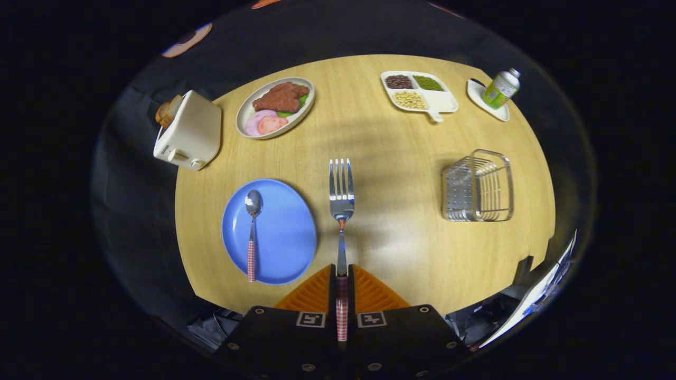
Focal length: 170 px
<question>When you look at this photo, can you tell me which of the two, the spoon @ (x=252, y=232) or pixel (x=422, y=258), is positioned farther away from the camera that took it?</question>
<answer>spoon @ (x=252, y=232)</answer>
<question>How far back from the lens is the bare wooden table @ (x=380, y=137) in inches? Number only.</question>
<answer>11.1</answer>
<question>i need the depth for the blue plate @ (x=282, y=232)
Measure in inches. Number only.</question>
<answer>11.0</answer>
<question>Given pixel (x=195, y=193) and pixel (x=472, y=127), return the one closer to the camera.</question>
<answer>pixel (x=472, y=127)</answer>
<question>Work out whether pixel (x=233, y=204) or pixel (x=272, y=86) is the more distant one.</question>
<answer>pixel (x=272, y=86)</answer>
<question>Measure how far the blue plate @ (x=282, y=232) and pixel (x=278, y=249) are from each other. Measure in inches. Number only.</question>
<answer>1.5</answer>
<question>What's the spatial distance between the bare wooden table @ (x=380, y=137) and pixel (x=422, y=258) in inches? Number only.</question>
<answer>9.5</answer>
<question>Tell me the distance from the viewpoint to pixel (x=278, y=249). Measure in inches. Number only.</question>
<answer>10.9</answer>
